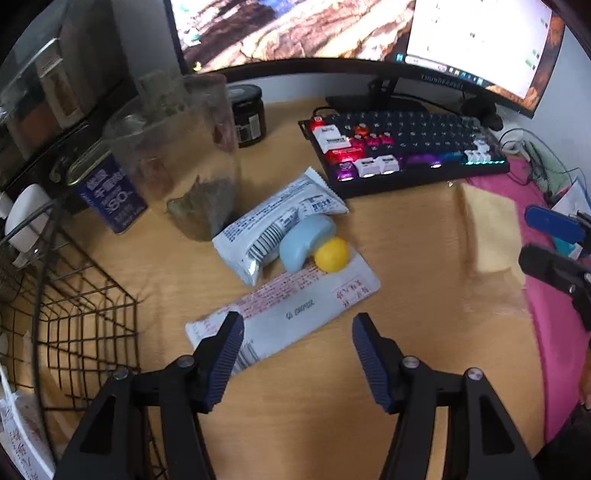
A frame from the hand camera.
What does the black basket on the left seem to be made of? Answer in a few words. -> Metal wire
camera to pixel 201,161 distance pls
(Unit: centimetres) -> 12.5
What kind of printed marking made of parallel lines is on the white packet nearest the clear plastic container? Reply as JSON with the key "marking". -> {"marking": "barcode"}
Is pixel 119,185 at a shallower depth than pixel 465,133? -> Yes.
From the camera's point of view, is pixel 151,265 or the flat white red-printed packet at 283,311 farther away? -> pixel 151,265
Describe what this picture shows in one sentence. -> Robot gripper fingers reach over a cluttered wooden desk holding white packets, small blue and yellow objects, a clear plastic container, a wire basket, and a lit keyboard in front of a monitor.
